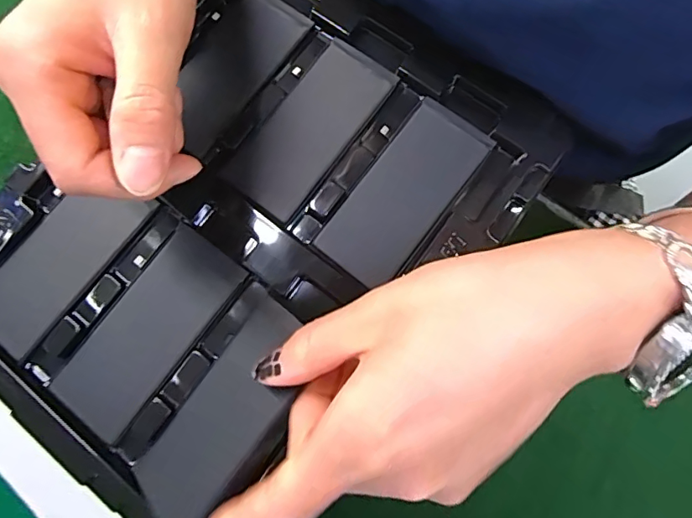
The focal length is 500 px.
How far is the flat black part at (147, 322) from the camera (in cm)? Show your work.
Opposite edges: (219, 251), (78, 420)
True size ≈ 10.5 cm
Size in the image = √((219 - 78)² + (420 - 251)²) = 220 px
Depth = focal length × true size / size in the image = 500 × 10.5 / 220 = 23.9 cm
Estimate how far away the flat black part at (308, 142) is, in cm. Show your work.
Opposite edges: (365, 55), (252, 202)
True size ≈ 9.7 cm
Size in the image = √((365 - 252)² + (202 - 55)²) = 185 px
Depth = focal length × true size / size in the image = 500 × 9.7 / 185 = 26.2 cm
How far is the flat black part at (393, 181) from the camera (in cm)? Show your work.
Opposite edges: (461, 118), (346, 272)
True size ≈ 9.7 cm
Size in the image = √((461 - 346)² + (272 - 118)²) = 192 px
Depth = focal length × true size / size in the image = 500 × 9.7 / 192 = 25.3 cm
